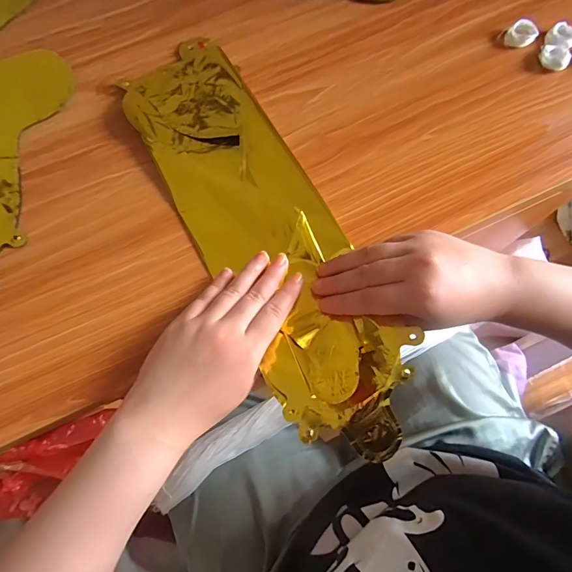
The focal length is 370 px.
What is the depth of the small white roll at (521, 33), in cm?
39.2
